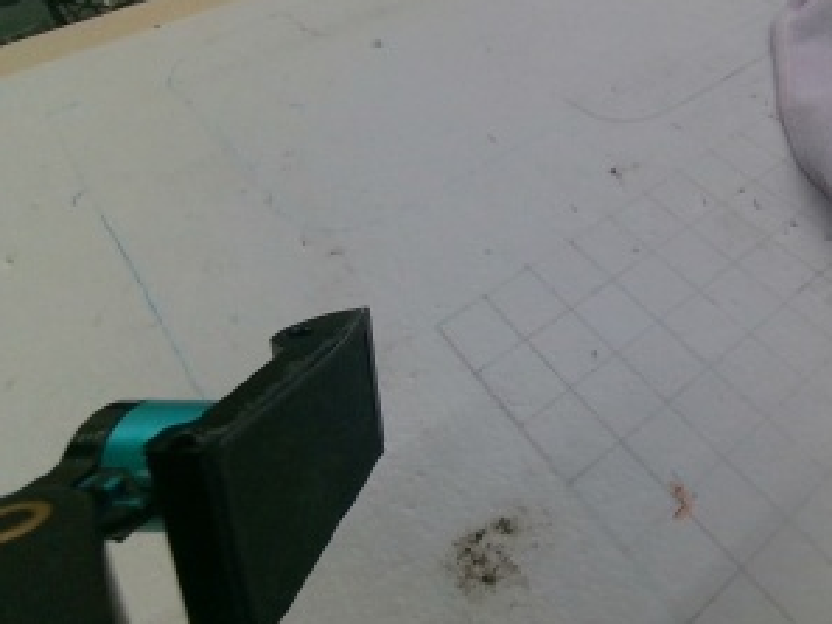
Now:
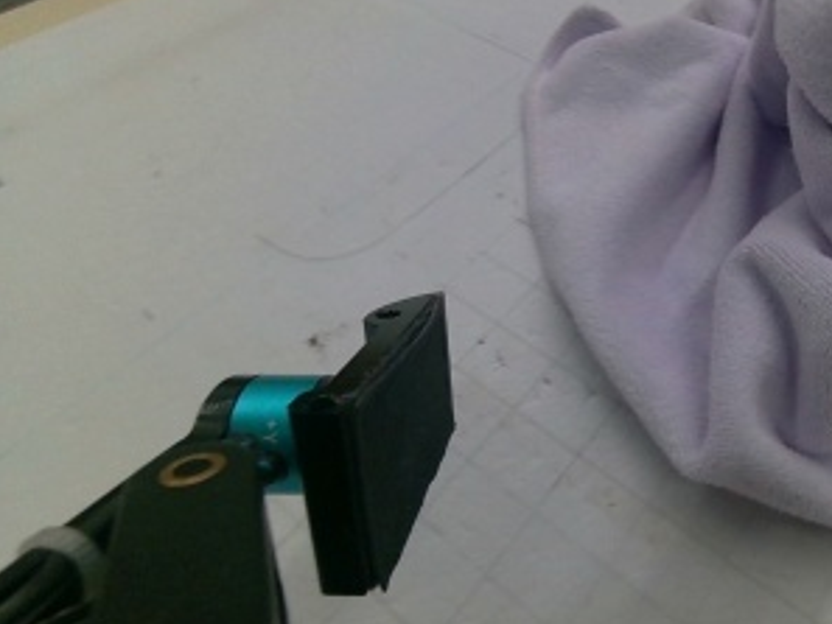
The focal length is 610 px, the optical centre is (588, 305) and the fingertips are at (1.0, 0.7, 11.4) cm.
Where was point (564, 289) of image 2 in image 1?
[814, 160]
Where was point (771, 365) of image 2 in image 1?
out of view
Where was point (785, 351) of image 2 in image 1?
out of view
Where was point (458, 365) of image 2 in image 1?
[724, 203]
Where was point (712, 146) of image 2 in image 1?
out of view
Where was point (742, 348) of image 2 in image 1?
out of view
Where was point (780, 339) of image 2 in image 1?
out of view
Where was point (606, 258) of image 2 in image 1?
out of view
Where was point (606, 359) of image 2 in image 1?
out of view
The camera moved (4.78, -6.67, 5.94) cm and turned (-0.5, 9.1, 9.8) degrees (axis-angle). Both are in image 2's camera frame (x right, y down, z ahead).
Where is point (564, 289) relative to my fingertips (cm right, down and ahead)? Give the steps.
Match in image 1: (814, 160)
Lens distortion: small
Without the rotation = (814, 160) rotated by (0.5, -9.1, -9.8) degrees = (683, 134)
Shift in y = 134 - 289 = -155 px
Pixels from centre = 134 - 305 = -171 px
Depth = (focal length * move down - pixels from centre * move ahead) / shift = (610 * (-6.67) - (-171) * 5.94) / (-155) = (-4068.7 - (-1015.74)) / (-155) = -3052.96 / (-155) = 19.7 cm
Right of the camera = (x - centre x) * depth / focal length = (564 - 588) * 19.7 / 610 = -0.8 cm
Down from the camera = (y - centre y) * depth / focal length = (289 - 305) * 19.7 / 610 = -0.5 cm
Offset = (right, down, depth) - fingertips = (-0.8, -0.5, 19.7) - (1.0, 0.7, 11.4) = (-1.8, -1.2, 8.3) cm
If I closed now, would that point be between the fingertips? no
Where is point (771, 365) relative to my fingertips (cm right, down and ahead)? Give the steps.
Match in image 1: out of view, so can't triangulate
Depth by eye ≈ 15.6 cm
Right of the camera = (x - centre x) * depth / focal length = (771 - 588) * 15.6 / 610 = 4.7 cm
Down from the camera = (y - centre y) * depth / focal length = (365 - 305) * 15.6 / 610 = 1.5 cm
Offset = (right, down, depth) - fingertips = (4.7, 1.5, 15.6) - (1.0, 0.7, 11.4) = (3.7, 0.8, 4.2) cm
If I closed now, would that point be between the fingertips? no
